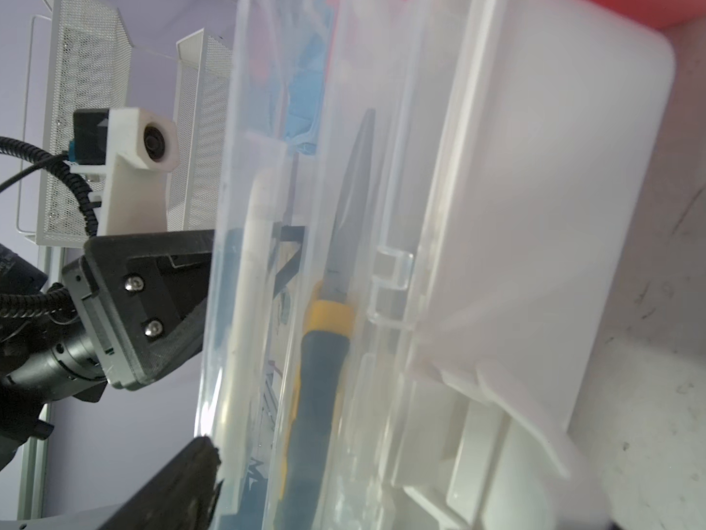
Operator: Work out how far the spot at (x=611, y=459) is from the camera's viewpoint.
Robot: 13 centimetres.
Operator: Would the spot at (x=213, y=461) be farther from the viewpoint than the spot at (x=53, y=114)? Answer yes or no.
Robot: No.
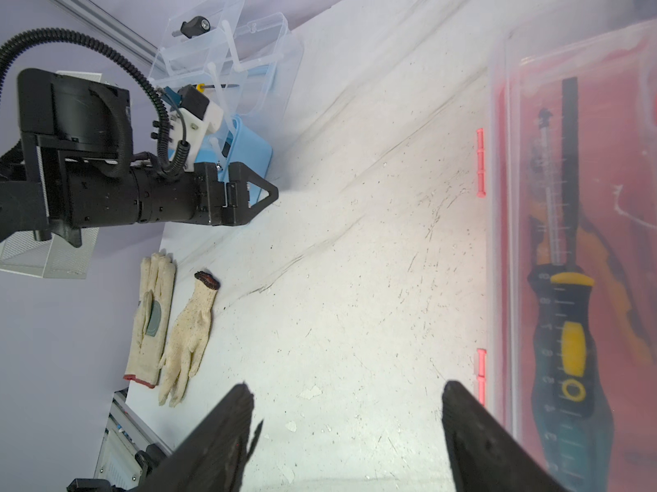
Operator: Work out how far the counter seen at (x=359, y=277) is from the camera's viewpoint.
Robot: 32 centimetres.
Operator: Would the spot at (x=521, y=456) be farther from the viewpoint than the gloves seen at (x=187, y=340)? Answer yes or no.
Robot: No.
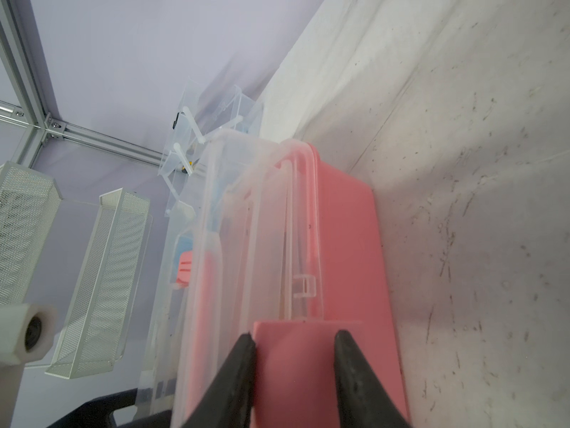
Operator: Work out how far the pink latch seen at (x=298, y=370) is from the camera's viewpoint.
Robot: 8 centimetres.
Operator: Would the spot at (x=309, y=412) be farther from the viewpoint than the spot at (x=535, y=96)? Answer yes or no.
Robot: No.
